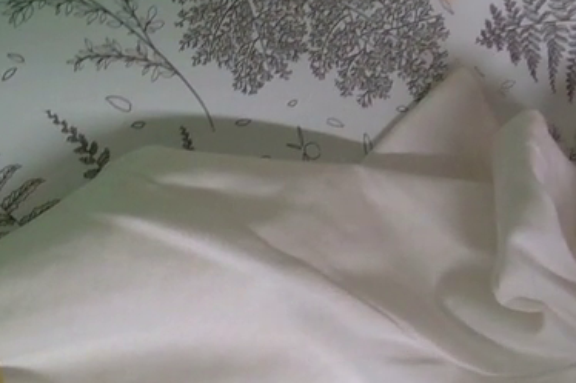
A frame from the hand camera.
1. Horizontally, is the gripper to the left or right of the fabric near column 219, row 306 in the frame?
right
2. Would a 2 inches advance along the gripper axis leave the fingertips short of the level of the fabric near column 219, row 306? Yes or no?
yes
